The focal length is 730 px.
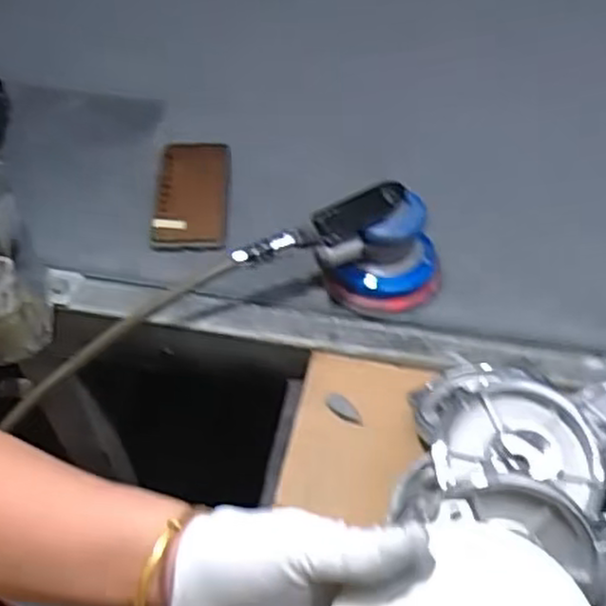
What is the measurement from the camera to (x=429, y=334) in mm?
687

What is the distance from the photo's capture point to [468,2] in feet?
5.131

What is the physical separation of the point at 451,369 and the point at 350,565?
38.2cm

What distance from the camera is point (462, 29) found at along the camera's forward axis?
1626 mm

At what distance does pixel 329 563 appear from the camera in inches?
11.70

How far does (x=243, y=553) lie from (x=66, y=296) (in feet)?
1.556

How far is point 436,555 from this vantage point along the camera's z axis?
0.990 ft

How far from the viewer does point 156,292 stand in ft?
2.398

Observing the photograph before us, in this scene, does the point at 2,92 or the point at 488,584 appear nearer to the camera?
the point at 488,584

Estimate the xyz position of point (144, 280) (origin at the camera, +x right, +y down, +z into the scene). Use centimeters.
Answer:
(-15.9, -2.0, 74.6)

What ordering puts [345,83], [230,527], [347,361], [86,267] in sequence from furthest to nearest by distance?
[345,83]
[86,267]
[347,361]
[230,527]

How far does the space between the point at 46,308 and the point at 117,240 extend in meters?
0.126

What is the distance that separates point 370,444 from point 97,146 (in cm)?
53.4

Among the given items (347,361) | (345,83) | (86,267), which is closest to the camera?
(347,361)

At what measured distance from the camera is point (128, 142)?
36.17 inches

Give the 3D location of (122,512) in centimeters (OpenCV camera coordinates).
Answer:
(-8.7, 10.2, 34.5)

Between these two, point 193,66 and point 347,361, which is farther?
point 193,66

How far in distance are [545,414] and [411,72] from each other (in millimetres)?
1401

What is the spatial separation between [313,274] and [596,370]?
0.285m

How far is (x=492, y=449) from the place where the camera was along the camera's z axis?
0.480 m

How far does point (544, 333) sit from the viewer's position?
2.293 ft

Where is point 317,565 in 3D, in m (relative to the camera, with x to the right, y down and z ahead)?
(0.006, 0.111, 0.298)

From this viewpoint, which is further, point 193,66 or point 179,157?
point 193,66
